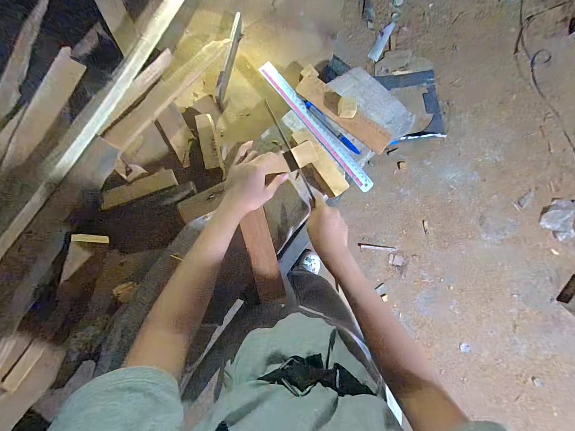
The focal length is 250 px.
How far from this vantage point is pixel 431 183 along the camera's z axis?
130.5 centimetres

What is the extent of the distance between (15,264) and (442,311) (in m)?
1.56

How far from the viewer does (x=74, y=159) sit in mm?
453

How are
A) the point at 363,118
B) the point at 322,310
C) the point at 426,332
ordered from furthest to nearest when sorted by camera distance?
the point at 426,332 > the point at 322,310 > the point at 363,118

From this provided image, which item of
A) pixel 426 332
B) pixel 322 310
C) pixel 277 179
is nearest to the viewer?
pixel 277 179

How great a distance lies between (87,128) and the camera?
1.489 feet

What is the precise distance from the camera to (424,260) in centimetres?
127.9

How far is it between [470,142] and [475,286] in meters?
0.74

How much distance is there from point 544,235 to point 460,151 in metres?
0.64

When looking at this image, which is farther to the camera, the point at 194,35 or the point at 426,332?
the point at 426,332

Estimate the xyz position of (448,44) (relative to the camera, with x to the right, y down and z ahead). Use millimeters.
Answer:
(846, -899, 1334)

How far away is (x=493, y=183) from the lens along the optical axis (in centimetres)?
133.5

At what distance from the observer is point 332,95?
0.51 m

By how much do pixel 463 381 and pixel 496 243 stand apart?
0.72 m

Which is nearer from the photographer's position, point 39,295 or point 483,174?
point 39,295

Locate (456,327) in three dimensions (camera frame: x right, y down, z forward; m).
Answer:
(0.851, 0.564, 1.278)

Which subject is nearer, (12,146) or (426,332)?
(12,146)

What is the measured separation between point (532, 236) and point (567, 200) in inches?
10.48

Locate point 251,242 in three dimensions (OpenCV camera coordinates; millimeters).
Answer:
(-63, 47, 445)

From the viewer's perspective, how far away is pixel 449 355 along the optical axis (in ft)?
4.18

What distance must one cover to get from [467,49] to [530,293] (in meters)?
1.32

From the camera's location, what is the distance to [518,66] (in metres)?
1.34

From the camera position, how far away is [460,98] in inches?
53.47
